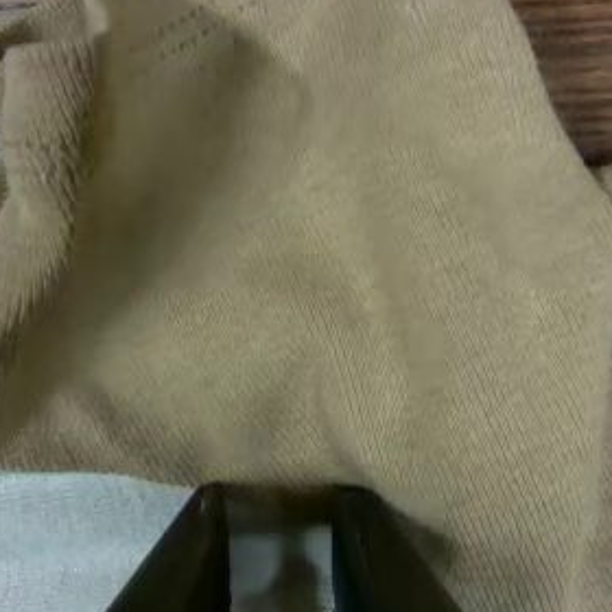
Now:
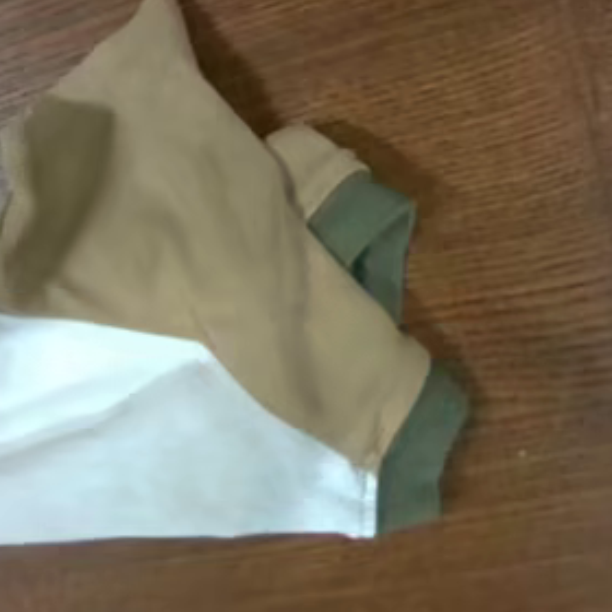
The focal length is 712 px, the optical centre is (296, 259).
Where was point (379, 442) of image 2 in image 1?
out of view
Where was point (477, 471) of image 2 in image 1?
out of view
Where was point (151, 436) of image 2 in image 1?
out of view
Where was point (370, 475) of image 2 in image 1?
out of view
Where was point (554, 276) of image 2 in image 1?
out of view
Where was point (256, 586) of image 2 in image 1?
out of view
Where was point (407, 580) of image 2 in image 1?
out of view
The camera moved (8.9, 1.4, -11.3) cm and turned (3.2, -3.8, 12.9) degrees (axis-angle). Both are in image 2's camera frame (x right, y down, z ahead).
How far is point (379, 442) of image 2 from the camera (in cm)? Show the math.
Same point in image 1: out of view, so can't triangulate
Depth by eye ~ 19.9 cm
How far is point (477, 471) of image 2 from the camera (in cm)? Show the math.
Same point in image 1: out of view, so can't triangulate
Depth by eye ~ 19.6 cm
